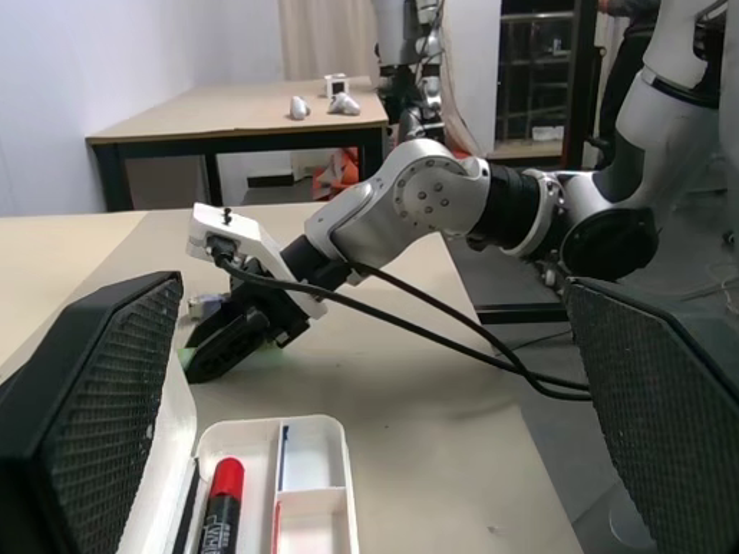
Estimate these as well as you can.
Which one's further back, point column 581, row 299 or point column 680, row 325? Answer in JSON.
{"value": "point column 581, row 299"}
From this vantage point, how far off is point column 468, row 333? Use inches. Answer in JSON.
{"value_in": 17.9}
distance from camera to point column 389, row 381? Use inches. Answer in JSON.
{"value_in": 15.9}
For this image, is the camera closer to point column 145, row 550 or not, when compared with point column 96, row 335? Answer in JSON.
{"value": false}
